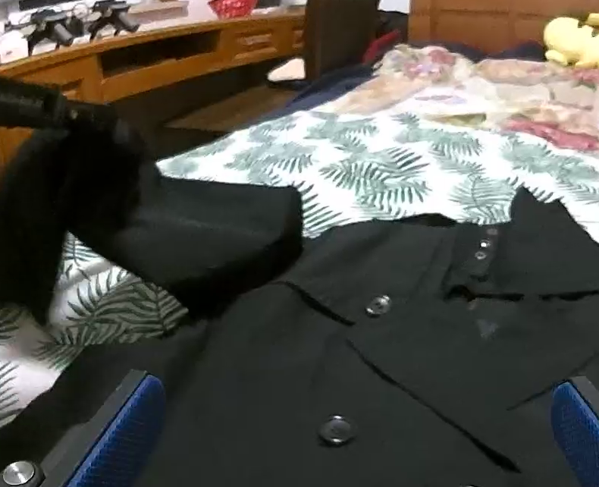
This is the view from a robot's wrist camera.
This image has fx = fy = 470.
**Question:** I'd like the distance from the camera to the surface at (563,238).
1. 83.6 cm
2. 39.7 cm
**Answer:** 2

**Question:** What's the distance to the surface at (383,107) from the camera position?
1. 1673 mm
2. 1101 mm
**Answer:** 2

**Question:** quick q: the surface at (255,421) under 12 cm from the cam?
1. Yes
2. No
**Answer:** 2

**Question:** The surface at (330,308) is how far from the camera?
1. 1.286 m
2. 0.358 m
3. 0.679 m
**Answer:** 2

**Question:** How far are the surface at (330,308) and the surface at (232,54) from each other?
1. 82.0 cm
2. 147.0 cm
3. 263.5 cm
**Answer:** 2

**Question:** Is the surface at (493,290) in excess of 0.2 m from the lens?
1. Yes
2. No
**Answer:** 1

